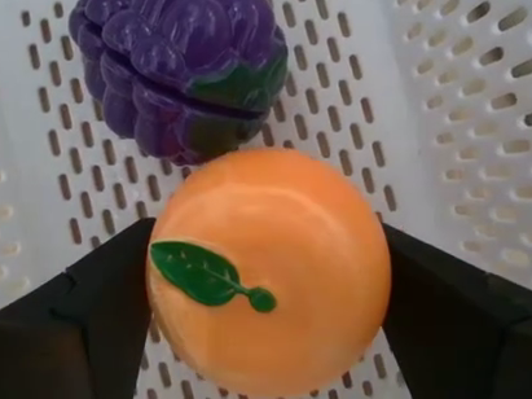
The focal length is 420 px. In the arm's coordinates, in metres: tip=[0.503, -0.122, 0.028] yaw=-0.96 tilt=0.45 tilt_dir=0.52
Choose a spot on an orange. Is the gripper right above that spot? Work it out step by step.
Orange: at (266, 210)
Where the gripper would land: (268, 242)
Gap right in the image: about -0.005 m
Gap up in the image: about 0.008 m
Image right, in the arm's axes = (cos(yaw), sin(yaw)) = (cos(-0.96), sin(-0.96)) = (0.574, -0.819)
Image up, in the arm's axes = (-sin(yaw), cos(yaw)) = (0.819, 0.574)
Move = gap right * image right + gap up * image up = -0.005 * (0.574, -0.819) + 0.008 * (0.819, 0.574) = (0.004, 0.009) m
Target = tip + move = (0.503, -0.122) + (0.004, 0.009) = (0.507, -0.113) m
Length of the move = sqrt(0.004^2 + 0.009^2) = 0.010 m
Lined up (within 0.02 m)? 0.010 < 0.02, so yes
